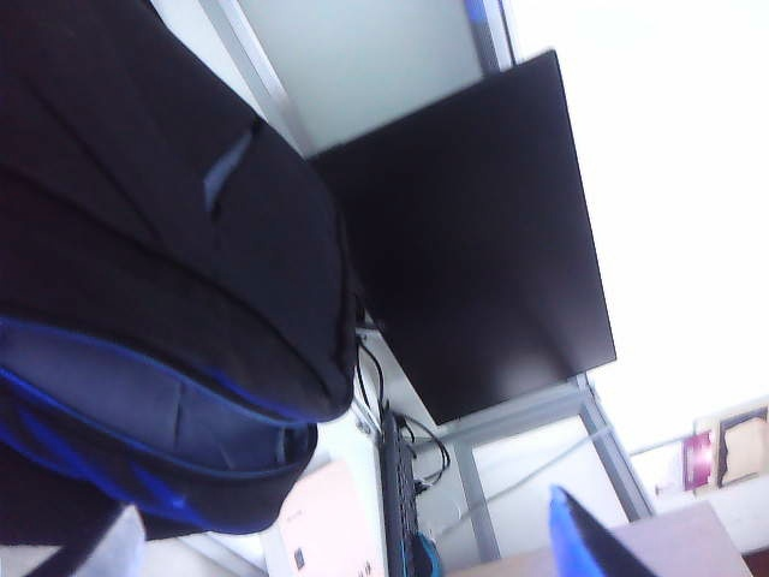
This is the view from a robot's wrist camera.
Horizontal alignment with the backpack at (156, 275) requires moving which way, left or right? Tell me briefly. From what I can see, left.
how far ahead along the gripper direction is the backpack
Tell me briefly. Roughly 14.7 centimeters.
